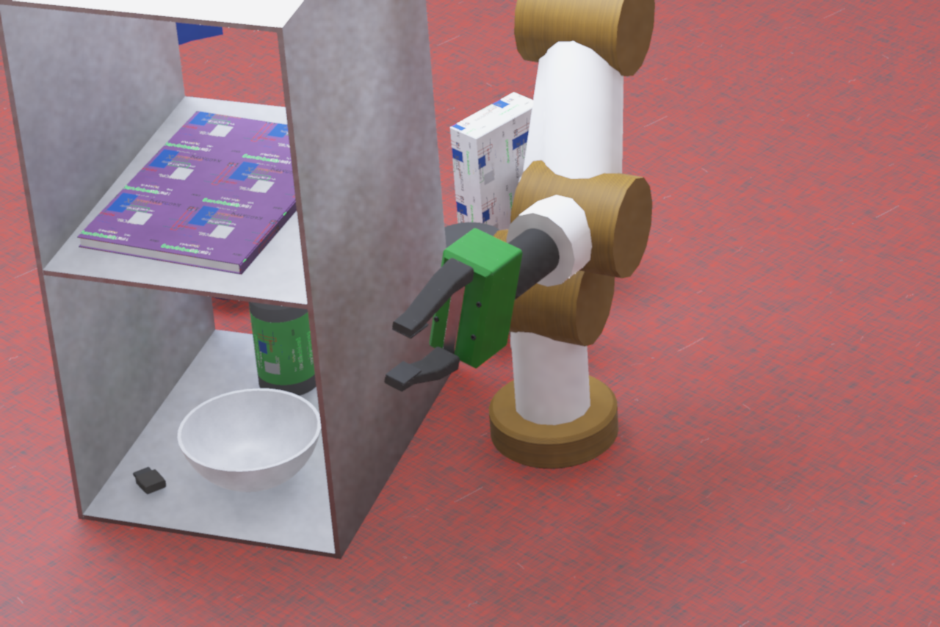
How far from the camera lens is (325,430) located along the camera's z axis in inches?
109.16

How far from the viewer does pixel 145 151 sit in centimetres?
294.5

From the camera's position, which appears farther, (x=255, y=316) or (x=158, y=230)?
(x=255, y=316)

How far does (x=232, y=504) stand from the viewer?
9.586 feet

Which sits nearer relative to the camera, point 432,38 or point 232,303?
point 232,303

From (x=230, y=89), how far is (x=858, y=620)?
118.8 cm

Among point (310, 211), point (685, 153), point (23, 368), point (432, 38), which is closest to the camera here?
point (310, 211)

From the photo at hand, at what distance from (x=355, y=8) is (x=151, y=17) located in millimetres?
202

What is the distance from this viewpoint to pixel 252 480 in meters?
2.890

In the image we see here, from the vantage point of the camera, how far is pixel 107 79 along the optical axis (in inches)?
112.55

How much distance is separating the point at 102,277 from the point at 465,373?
0.463 metres

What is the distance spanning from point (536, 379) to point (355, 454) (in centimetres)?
19.0

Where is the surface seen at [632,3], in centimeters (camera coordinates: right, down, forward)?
(14.6, -27.8, 283.7)

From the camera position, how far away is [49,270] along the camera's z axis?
109.36 inches

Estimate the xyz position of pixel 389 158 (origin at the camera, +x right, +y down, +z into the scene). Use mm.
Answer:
(-72, -139, 2842)

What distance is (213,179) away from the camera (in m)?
2.871

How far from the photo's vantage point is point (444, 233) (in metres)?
3.017

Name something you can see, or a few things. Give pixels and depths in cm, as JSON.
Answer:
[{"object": "bowl", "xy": [250, 438], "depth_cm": 299.1}, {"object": "plug", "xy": [149, 480], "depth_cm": 294.6}]
